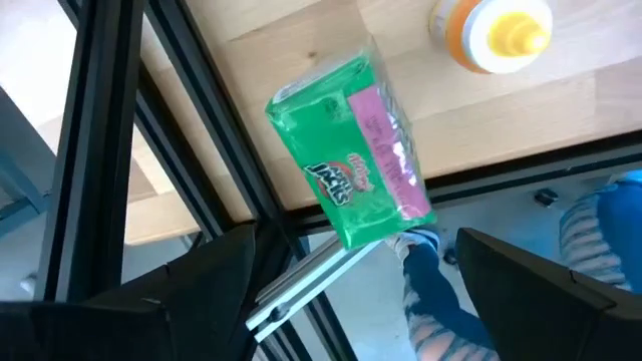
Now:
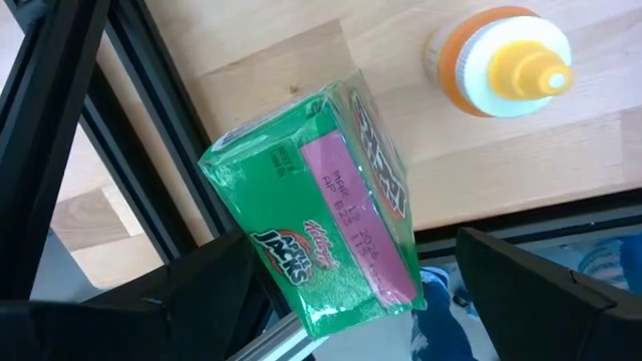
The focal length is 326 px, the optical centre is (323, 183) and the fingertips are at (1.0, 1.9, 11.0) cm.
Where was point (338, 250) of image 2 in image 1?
[373, 176]
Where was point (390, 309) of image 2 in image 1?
[409, 221]
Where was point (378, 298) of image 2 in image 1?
[401, 213]
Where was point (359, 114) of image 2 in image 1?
[381, 74]
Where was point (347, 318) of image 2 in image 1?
[378, 230]
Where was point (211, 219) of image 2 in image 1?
[237, 174]
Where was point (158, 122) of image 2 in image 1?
[189, 86]
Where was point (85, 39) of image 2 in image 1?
[132, 14]
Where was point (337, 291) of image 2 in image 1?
[371, 209]
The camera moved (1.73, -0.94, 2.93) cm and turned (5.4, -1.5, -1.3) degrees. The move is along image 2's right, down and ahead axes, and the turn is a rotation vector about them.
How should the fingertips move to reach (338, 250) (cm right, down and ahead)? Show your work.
Match in image 1: (373, 176)
Lens distortion: small
With the camera's turn undone = (373, 176) rotated by (-5.4, 1.5, 1.3) degrees = (382, 208)
Disparity in x = 382 − 338 = 44 px
Pixels from centre = 382 − 323 = 59 px
Depth = (focal length × move right − pixels from centre × move ahead) / disparity = (326 × 1.73 − 59 × 2.93) / 44 = (563.98 − 172.87) / 44 = 391.11 / 44 = 8.9 cm
Right of the camera = (x − centre x) × depth / focal length = (338 − 323) × 8.9 / 326 = 0.4 cm
Down from the camera = (y − centre y) × depth / focal length = (250 − 183) × 8.9 / 326 = 1.8 cm
From the fingertips = (right, down, depth) − fingertips = (0.4, 1.8, 8.9) − (1.0, 1.9, 11.0) = (-0.6, -0.1, -2.1) cm
Is that point where the fingertips would close? yes
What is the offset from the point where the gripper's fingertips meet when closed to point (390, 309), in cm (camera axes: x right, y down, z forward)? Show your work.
Match in image 1: (409, 221)
Lens distortion: small
With the camera's turn undone = (409, 221) rotated by (-5.4, 1.5, 1.3) degrees = (418, 255)
Disparity in y = 255 − 309 = -54 px
Pixels from centre = 255 − 183 = 72 px
Depth = (focal length × move down − pixels from centre × move ahead) / disparity = (326 × (-0.94) − 72 × 2.93) / (-54) = (-306.44 − 210.96) / (-54) = -517.4 / (-54) = 9.6 cm
Right of the camera = (x − centre x) × depth / focal length = (390 − 323) × 9.6 / 326 = 2.0 cm
Down from the camera = (y − centre y) × depth / focal length = (309 − 183) × 9.6 / 326 = 3.7 cm
From the fingertips = (right, down, depth) − fingertips = (2.0, 3.7, 9.6) − (1.0, 1.9, 11.0) = (1.0, 1.8, -1.4) cm
Is that point where the fingertips would close? maybe
